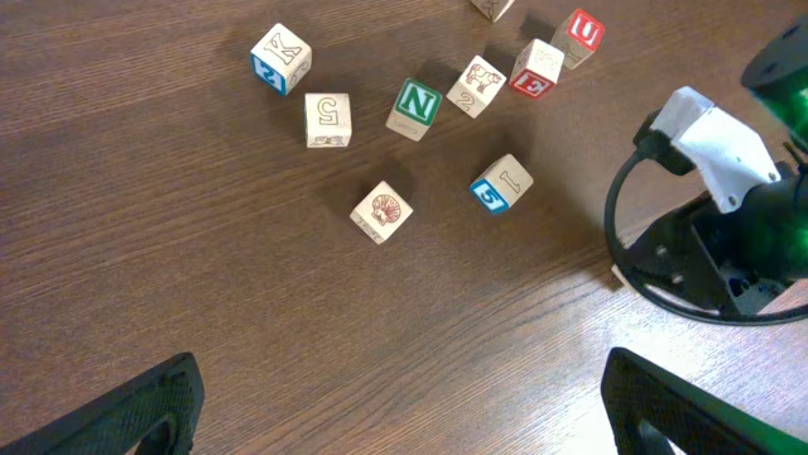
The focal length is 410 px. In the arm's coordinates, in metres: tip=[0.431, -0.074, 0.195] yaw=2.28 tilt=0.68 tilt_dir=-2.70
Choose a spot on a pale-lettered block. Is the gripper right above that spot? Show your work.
Pale-lettered block: at (282, 51)
Spot straight below the gripper: (341, 328)
Gap right in the picture ≈ -0.051 m
Gap up in the picture ≈ 0.189 m
Picture right, in the arm's axes = (cos(yaw), sin(yaw)) = (cos(2.28), sin(2.28)) = (-0.651, 0.759)
Picture up, in the arm's axes = (-sin(yaw), cos(yaw)) = (-0.759, -0.651)
Move = gap right × picture right + gap up × picture up = -0.051 × (-0.651, 0.759) + 0.189 × (-0.759, -0.651) = (-0.110, -0.162) m
Target = tip + move = (0.431, -0.074) + (-0.110, -0.162) = (0.321, -0.236) m
Length of the move = √((-0.110)² + (-0.162)²) = 0.196 m
Lined up (within 0.02 m)? 0.196 ≥ 0.02, so no
